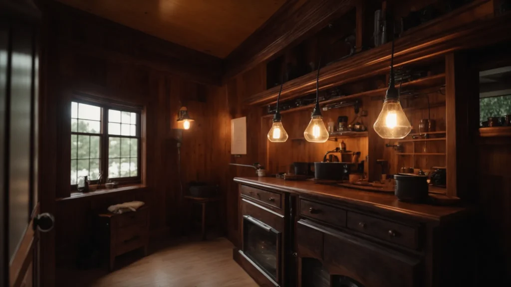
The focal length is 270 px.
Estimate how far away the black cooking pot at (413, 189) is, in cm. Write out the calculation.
Edge pixels: (394, 188), (428, 188)
Real size ≈ 19.8 cm
Size in pixels = 428 - 394 = 34 px
Depth = focal length × real size / size in pixels = 270 × 19.8 / 34 = 157.2 cm
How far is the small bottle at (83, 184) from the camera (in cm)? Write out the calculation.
Edge pixels: (83, 175), (83, 192)
Real size ≈ 20.5 cm
Size in pixels = 192 - 175 = 17 px
Depth = focal length × real size / size in pixels = 270 × 20.5 / 17 = 325.6 cm
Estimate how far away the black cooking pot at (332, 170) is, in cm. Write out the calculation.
Edge pixels: (314, 171), (350, 171)
Real size ≈ 33.8 cm
Size in pixels = 350 - 314 = 36 px
Depth = focal length × real size / size in pixels = 270 × 33.8 / 36 = 253.5 cm
